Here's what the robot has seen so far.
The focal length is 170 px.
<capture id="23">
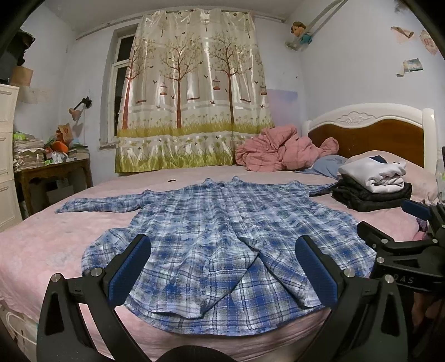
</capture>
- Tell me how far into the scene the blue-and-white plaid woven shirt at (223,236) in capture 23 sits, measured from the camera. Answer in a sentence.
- The blue-and-white plaid woven shirt at (223,236) in capture 23 is at a depth of 0.31 meters.
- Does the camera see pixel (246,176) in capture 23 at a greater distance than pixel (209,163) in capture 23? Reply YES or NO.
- NO
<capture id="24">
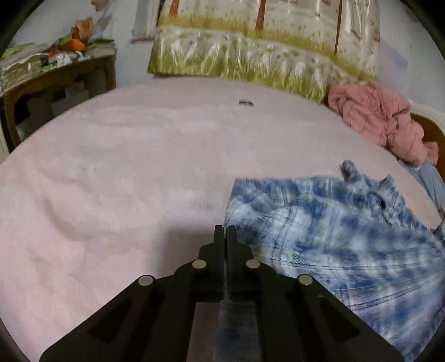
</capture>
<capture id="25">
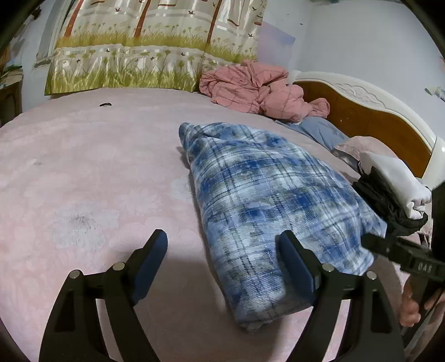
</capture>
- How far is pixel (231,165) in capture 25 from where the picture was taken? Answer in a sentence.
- Pixel (231,165) in capture 25 is at a depth of 0.17 meters.
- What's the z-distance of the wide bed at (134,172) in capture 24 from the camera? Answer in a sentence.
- The wide bed at (134,172) in capture 24 has a depth from the camera of 0.20 meters.
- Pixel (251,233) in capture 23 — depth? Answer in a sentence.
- The range from the camera to pixel (251,233) in capture 23 is 0.34 meters.
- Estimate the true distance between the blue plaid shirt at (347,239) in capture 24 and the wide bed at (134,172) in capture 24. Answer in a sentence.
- Measured in 3D, the distance from the blue plaid shirt at (347,239) in capture 24 to the wide bed at (134,172) in capture 24 is 0.27 meters.
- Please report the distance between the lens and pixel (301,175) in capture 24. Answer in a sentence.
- The range from the camera to pixel (301,175) in capture 24 is 0.25 meters.
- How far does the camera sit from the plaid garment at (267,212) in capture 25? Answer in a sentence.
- Seen from the camera, the plaid garment at (267,212) in capture 25 lies at a depth of 0.14 meters.
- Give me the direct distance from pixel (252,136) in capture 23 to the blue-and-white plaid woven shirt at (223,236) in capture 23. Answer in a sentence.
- The distance of pixel (252,136) in capture 23 from the blue-and-white plaid woven shirt at (223,236) in capture 23 is about 1.46 meters.
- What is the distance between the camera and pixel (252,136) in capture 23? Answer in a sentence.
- The depth of pixel (252,136) in capture 23 is 1.61 meters.
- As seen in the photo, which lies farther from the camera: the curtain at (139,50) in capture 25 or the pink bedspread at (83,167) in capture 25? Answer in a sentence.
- Of the pair the curtain at (139,50) in capture 25 and the pink bedspread at (83,167) in capture 25, the one farther out is the curtain.
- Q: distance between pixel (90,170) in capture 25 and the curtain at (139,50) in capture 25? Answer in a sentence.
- The segment joining pixel (90,170) in capture 25 and the curtain at (139,50) in capture 25 has a length of 1.10 meters.
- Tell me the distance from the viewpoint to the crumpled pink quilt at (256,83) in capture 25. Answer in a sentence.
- The camera is separated from the crumpled pink quilt at (256,83) in capture 25 by 0.89 meters.
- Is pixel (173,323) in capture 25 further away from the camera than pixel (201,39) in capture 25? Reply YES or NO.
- NO
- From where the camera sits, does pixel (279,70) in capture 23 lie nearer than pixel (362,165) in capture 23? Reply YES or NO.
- NO
